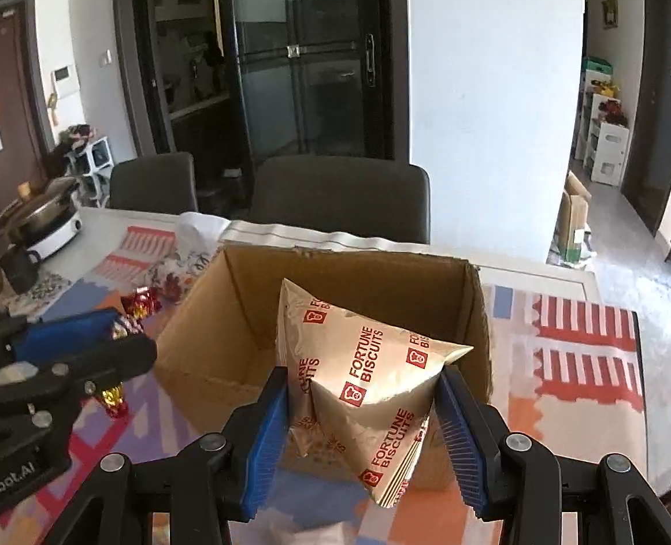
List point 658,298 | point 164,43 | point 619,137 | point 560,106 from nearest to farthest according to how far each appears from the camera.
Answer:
point 560,106
point 658,298
point 164,43
point 619,137

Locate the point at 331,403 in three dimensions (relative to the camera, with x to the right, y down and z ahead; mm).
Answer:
(-2, 37, 97)

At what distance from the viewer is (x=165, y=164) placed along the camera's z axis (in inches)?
34.65

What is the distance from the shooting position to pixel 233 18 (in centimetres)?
125.8

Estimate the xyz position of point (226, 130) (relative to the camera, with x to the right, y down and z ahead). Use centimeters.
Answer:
(-84.1, -107.3, 246.5)

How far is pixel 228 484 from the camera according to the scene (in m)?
0.066

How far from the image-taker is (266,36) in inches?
50.34

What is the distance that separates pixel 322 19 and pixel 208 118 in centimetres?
140.5

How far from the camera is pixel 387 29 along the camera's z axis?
105.1cm

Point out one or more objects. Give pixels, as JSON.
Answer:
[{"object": "pot", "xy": [42, 220]}, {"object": "candy", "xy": [140, 304]}]

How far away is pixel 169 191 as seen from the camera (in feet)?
2.916

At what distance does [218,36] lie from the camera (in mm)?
2745

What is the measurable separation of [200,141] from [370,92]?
1482mm

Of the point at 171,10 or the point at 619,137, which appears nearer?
the point at 171,10

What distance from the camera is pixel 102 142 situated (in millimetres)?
1772

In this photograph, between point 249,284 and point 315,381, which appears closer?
point 315,381

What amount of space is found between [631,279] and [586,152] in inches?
77.35

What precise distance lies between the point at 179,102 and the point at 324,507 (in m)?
2.944
